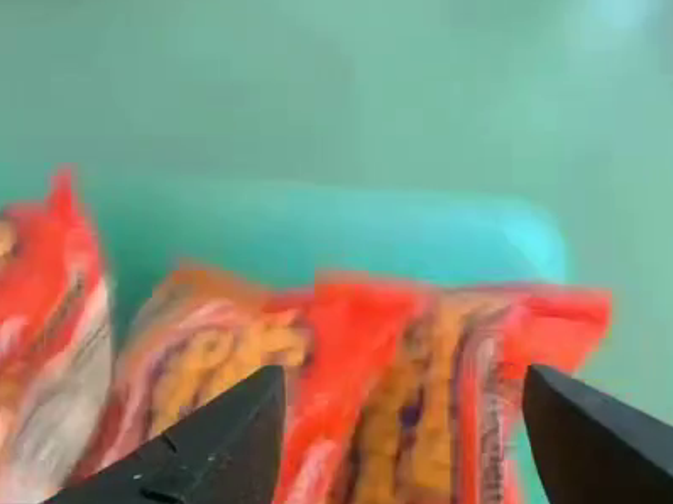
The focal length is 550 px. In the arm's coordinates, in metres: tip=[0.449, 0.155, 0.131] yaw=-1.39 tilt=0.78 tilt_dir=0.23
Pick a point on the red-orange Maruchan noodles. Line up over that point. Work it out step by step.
Red-orange Maruchan noodles: pixel (386, 425)
Where the gripper would land: (413, 450)
Gap right in the picture ≈ -0.008 m
Gap up in the picture ≈ 0.009 m
Picture right, in the arm's axes = (cos(yaw), sin(yaw)) = (cos(-1.39), sin(-1.39)) = (0.180, -0.984)
Picture up, in the arm's axes = (-sin(yaw), cos(yaw)) = (0.984, 0.180)
Move = gap right × picture right + gap up × picture up = -0.008 × (0.180, -0.984) + 0.009 × (0.984, 0.180) = (0.007, 0.009) m
Goal = tip + move = (0.449, 0.155) + (0.007, 0.009) = (0.456, 0.164) m
Distance to move = √(0.007² + 0.009²) = 0.011 m
Already lined up (within 0.02 m)? 0.011 < 0.02, so yes
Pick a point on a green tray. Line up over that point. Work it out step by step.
Green tray: pixel (337, 229)
Where the gripper would land: (413, 450)
Gap right in the picture ≈ -0.026 m
Gap up in the picture ≈ 0.082 m
Picture right, in the arm's axes = (cos(yaw), sin(yaw)) = (cos(-1.39), sin(-1.39)) = (0.180, -0.984)
Picture up, in the arm's axes = (-sin(yaw), cos(yaw)) = (0.984, 0.180)
Move = gap right × picture right + gap up × picture up = -0.026 × (0.180, -0.984) + 0.082 × (0.984, 0.180) = (0.076, 0.040) m
Goal = tip + move = (0.449, 0.155) + (0.076, 0.040) = (0.525, 0.195) m
Distance to move = √(0.076² + 0.040²) = 0.086 m
Already lined up (within 0.02 m)? 0.086 ≥ 0.02, so no
